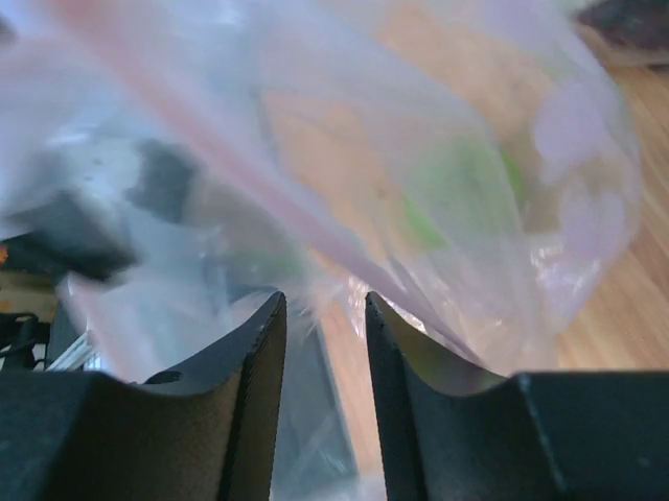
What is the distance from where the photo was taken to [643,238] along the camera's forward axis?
0.803ft

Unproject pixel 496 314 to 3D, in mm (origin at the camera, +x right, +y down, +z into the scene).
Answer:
(121, 48, 293)

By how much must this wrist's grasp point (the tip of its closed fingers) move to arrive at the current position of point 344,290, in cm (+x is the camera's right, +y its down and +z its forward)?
(1.5, 2.1, 24.9)

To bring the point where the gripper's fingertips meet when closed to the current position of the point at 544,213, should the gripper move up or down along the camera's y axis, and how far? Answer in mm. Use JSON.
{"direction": "up", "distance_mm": 46}

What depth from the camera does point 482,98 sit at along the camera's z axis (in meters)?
0.335

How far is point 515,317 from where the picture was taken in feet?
0.941

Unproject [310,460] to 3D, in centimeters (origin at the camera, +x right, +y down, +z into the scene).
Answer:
(-1.8, 20.0, 37.8)

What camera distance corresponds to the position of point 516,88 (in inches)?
12.43

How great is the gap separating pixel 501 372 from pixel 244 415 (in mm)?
253

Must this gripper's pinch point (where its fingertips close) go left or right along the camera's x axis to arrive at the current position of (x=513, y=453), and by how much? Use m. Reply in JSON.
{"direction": "right", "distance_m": 0.019}

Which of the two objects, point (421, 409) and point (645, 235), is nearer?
point (421, 409)

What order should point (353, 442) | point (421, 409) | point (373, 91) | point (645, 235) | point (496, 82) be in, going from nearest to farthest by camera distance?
point (421, 409) → point (645, 235) → point (496, 82) → point (353, 442) → point (373, 91)

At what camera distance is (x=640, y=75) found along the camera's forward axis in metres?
0.262

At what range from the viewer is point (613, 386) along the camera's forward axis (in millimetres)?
33

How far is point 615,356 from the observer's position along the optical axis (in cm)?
24.2

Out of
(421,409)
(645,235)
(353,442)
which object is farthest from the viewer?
(353,442)

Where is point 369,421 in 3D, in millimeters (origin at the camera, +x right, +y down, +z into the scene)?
(34, 150, 349)

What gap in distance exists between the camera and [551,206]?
11.34 inches

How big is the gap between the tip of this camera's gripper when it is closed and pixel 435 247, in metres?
0.196

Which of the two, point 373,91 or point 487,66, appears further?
point 373,91

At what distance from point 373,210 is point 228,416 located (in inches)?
12.55

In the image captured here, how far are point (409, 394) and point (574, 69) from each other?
1.029 feet

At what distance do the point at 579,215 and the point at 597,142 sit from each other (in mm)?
51

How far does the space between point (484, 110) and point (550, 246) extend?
126 mm

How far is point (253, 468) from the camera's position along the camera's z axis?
0.273ft

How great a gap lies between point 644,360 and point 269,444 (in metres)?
0.237

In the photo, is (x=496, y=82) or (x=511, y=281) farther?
(x=496, y=82)
